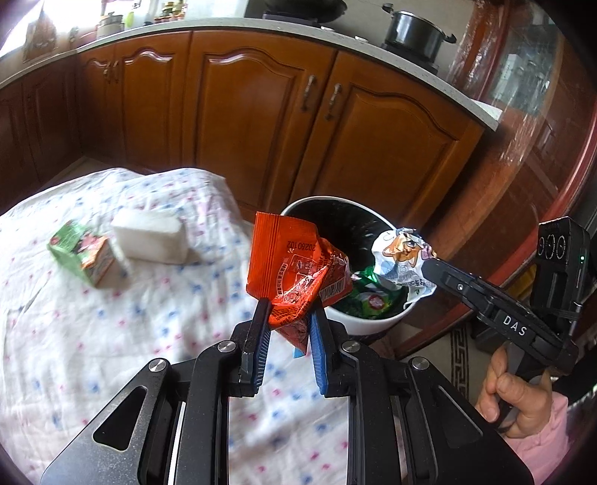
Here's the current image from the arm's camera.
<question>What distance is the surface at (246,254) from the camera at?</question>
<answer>The camera is 24.5 cm from the surface at (246,254).</answer>
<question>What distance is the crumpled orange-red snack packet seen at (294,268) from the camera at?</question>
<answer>The camera is 12.0 cm from the crumpled orange-red snack packet seen at (294,268).</answer>
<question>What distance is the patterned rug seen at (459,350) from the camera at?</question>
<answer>The camera is 79.5 cm from the patterned rug seen at (459,350).</answer>
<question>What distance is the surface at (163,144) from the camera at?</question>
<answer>The camera is 72.7 cm from the surface at (163,144).</answer>
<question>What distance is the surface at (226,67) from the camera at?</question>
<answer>The camera is 49.7 cm from the surface at (226,67).</answer>
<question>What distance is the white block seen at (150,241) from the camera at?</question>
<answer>The camera is 18.2 cm from the white block seen at (150,241).</answer>
